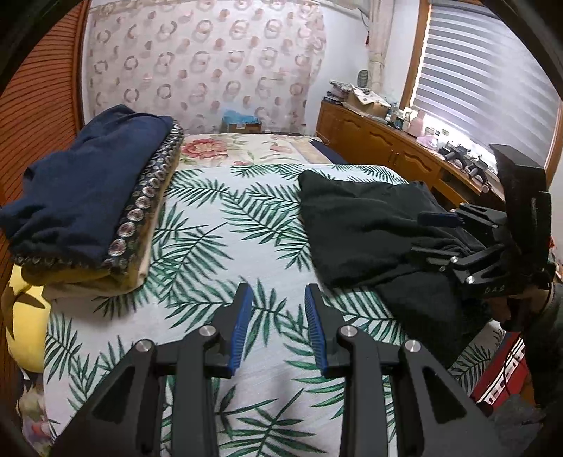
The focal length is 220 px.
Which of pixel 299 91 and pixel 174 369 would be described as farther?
pixel 299 91

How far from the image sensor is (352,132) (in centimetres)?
169.1

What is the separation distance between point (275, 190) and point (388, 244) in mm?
185

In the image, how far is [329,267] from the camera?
0.215 metres

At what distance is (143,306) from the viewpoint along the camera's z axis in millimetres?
159

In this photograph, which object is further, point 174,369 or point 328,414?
point 328,414

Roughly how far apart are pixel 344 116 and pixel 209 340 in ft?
6.935

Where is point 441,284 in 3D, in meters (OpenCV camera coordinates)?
(0.194, 0.060, 0.200)

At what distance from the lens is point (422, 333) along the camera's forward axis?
170 millimetres

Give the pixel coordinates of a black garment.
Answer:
[369,229]

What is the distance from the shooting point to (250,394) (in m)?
0.126

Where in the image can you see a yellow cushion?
[25,316]

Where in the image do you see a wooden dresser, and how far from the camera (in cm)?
(387, 141), 136.0 cm

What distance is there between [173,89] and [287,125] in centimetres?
119.3

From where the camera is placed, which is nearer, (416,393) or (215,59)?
(416,393)

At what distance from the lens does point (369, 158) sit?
1.581 m

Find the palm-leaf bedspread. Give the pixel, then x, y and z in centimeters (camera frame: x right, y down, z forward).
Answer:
(218, 246), at (-6.6, 1.4, 22.9)

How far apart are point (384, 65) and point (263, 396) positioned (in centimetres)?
247.9

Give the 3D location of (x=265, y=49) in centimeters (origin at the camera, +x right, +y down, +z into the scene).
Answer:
(-12.5, -167.3, 142.3)

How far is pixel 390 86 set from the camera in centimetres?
152.8

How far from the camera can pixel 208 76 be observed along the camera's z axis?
4.778 ft
